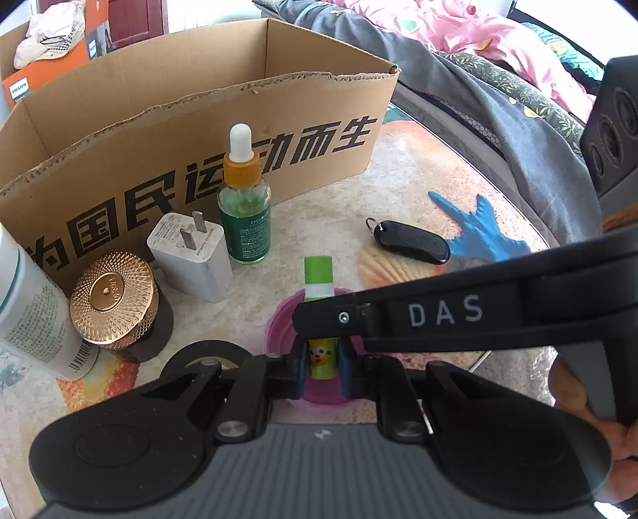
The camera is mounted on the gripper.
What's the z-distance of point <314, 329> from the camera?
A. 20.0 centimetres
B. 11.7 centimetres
B. 11.7 centimetres
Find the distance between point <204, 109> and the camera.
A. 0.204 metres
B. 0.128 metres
B. 0.128 metres
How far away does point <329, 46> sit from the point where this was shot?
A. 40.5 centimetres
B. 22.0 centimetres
B. 22.0 centimetres
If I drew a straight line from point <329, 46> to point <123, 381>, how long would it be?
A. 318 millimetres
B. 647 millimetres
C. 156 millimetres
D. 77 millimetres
A. 318 millimetres
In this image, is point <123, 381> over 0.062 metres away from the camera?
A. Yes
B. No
A. Yes
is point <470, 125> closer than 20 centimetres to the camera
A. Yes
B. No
B. No
